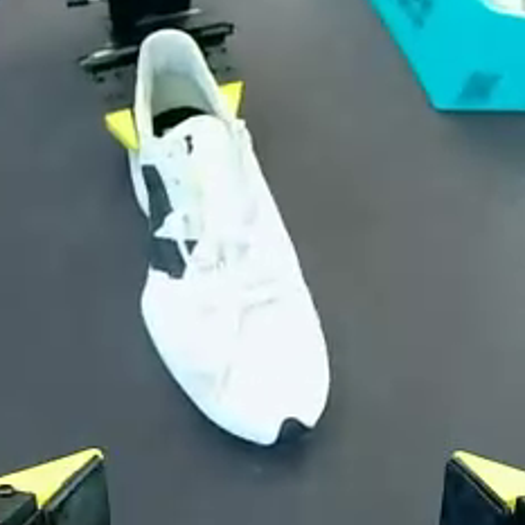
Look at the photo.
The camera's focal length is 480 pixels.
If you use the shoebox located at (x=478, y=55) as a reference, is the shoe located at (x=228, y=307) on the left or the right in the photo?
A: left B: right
A: left
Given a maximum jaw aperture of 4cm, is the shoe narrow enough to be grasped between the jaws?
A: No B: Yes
A: No
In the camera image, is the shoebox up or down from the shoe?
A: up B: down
A: up
